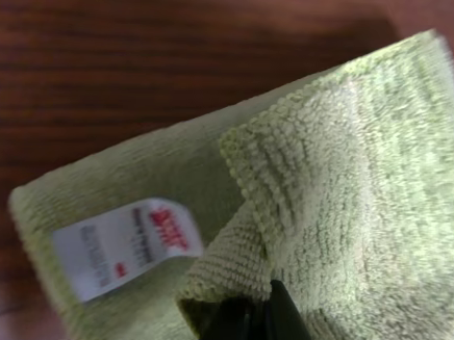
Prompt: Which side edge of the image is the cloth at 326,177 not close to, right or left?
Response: left

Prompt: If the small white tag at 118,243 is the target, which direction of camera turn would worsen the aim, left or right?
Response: right

